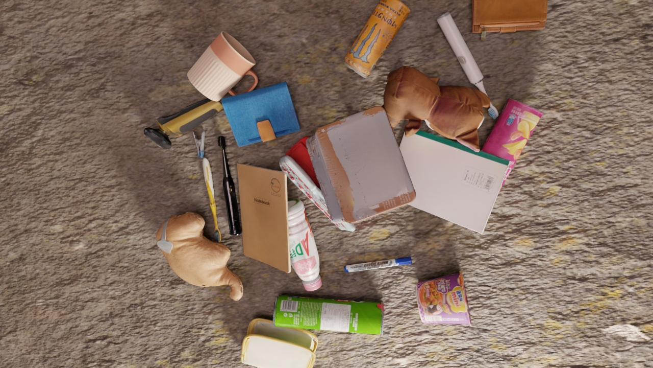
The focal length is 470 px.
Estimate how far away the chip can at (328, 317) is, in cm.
101.8
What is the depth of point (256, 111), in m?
0.895
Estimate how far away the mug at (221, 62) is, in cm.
90.2
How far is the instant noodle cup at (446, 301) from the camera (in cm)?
97.5
